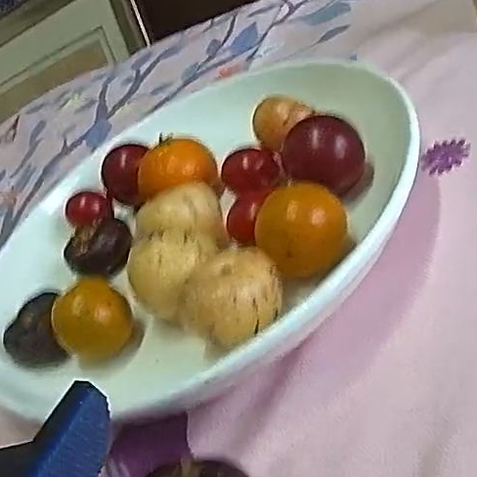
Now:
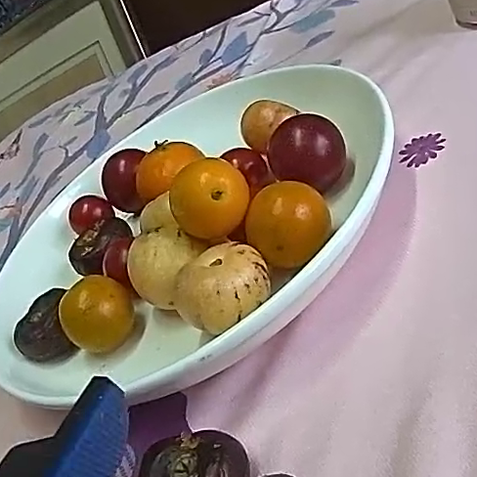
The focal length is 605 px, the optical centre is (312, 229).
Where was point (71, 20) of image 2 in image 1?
[75, 4]
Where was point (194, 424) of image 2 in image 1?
[195, 447]
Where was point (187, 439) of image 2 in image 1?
[187, 467]
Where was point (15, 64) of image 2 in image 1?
[16, 47]
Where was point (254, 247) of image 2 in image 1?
[265, 254]
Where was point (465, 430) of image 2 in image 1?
out of view
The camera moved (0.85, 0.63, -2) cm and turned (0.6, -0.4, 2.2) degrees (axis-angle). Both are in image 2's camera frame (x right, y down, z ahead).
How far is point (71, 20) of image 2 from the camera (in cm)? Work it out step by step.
Same point in image 1: (75, 4)
Lens distortion: too large to triangulate
Estimated depth ≈ 120.7 cm
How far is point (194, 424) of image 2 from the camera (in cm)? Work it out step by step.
Same point in image 1: (195, 447)
Lens distortion: too large to triangulate
Estimated depth ≈ 23.7 cm
